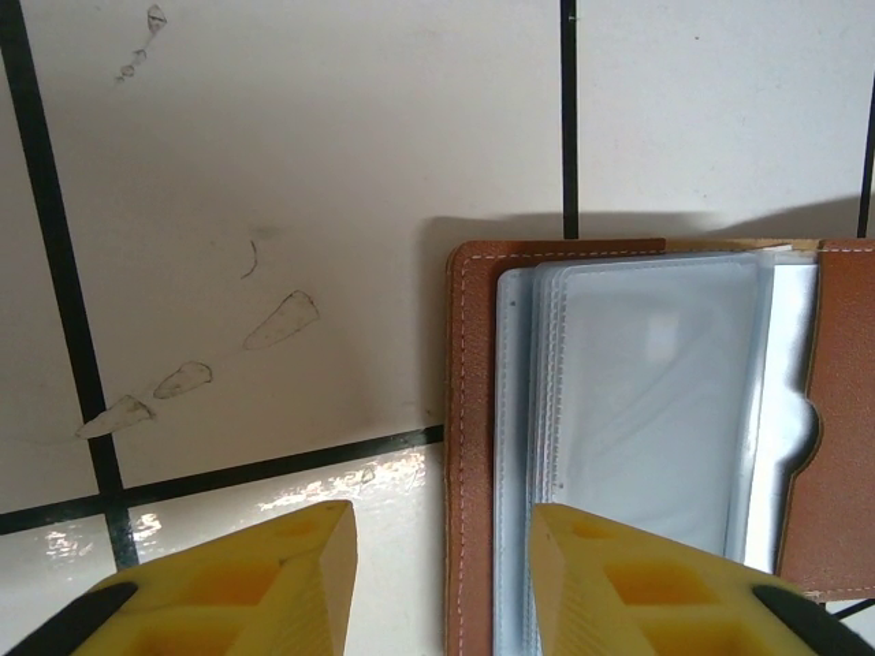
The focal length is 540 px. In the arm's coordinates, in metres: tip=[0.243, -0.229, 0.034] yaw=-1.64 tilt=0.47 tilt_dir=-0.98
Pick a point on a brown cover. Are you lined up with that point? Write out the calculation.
Brown cover: pixel (827, 559)
Where the gripper would land: (395, 467)
Gap right in the image ≈ 0.125 m
Gap up in the image ≈ -0.042 m
Image right, in the arm's axes = (cos(yaw), sin(yaw)) = (cos(-1.64), sin(-1.64)) = (-0.069, -0.998)
Image up, in the arm's axes = (-sin(yaw), cos(yaw)) = (0.998, -0.069)
Move = gap right × image right + gap up × image up = 0.125 × (-0.069, -0.998) + (-0.042) × (0.998, -0.069) = (-0.051, -0.122) m
Goal = tip + move = (0.243, -0.229) + (-0.051, -0.122) = (0.192, -0.351) m
Distance to move = √((-0.051)² + (-0.122)²) = 0.132 m
Lined up (within 0.02 m)? 0.132 ≥ 0.02, so no
